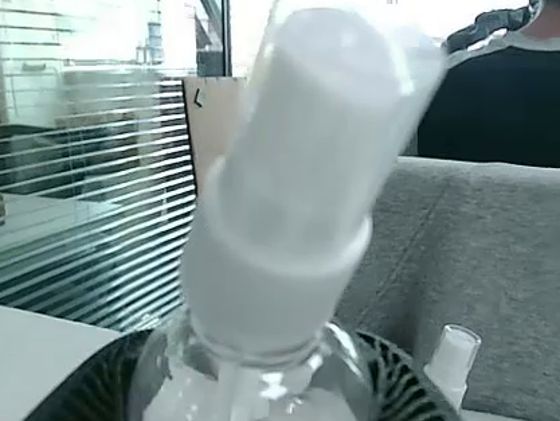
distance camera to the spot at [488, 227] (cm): 47.7
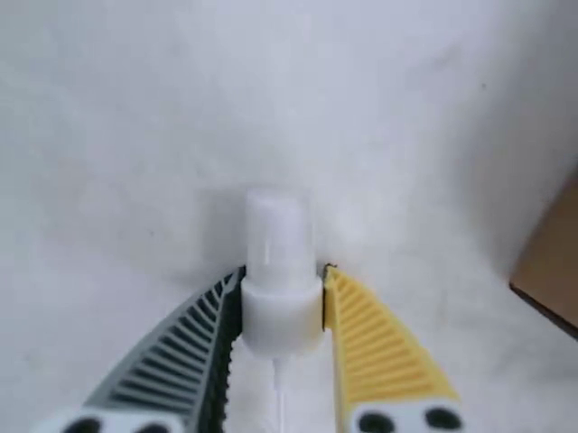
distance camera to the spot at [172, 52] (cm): 11.0
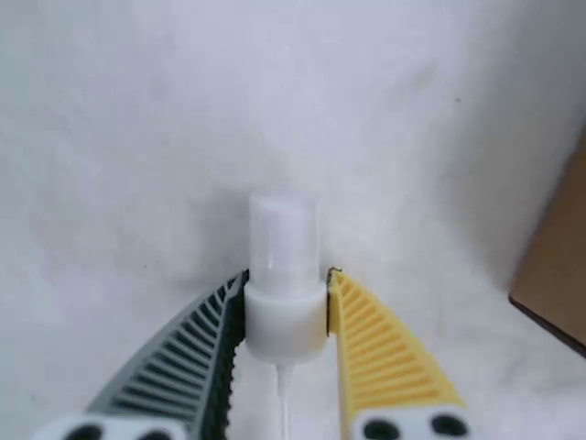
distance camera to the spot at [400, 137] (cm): 12.2
